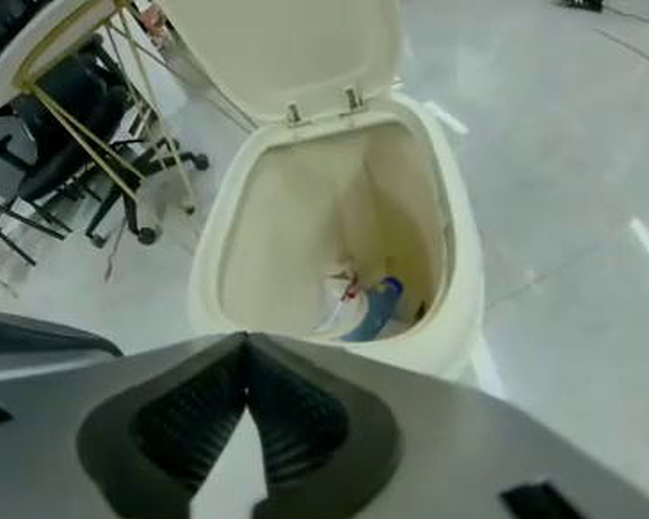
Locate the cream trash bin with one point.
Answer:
(303, 207)

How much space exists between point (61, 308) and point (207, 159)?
3.125 feet

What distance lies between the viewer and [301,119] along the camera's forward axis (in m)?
0.264

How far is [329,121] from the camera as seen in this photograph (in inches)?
10.22

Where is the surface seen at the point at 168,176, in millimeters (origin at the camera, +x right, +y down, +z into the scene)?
(-710, -364, 1042)

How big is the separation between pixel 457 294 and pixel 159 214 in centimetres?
108.8

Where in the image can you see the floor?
(603, 189)

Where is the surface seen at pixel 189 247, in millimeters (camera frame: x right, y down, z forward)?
(-432, -25, 796)

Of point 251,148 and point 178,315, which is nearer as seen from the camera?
point 251,148

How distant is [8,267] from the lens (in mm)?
1227

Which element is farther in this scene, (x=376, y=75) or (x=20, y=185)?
(x=20, y=185)

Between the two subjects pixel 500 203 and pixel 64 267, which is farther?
pixel 64 267

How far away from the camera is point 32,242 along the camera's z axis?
4.111 ft

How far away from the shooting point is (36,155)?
2.131 ft

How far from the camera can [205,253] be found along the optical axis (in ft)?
0.702

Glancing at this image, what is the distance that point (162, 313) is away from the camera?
0.702 meters

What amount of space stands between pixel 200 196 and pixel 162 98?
111.9cm

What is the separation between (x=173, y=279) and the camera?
0.750 meters
